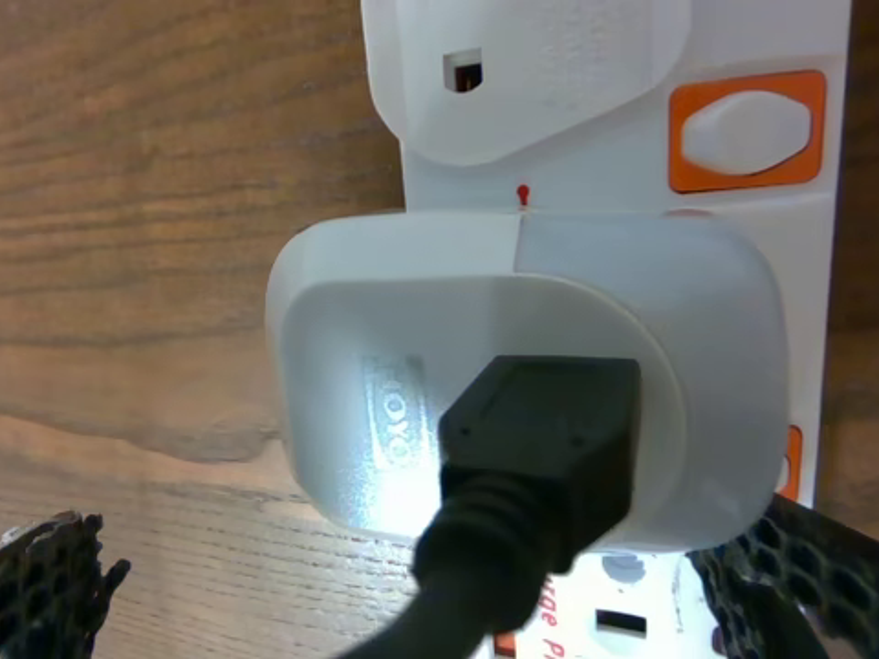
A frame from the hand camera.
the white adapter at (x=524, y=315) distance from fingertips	48 mm.
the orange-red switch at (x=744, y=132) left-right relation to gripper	Right.
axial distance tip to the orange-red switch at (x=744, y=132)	17 mm.
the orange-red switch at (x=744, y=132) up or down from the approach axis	Up.
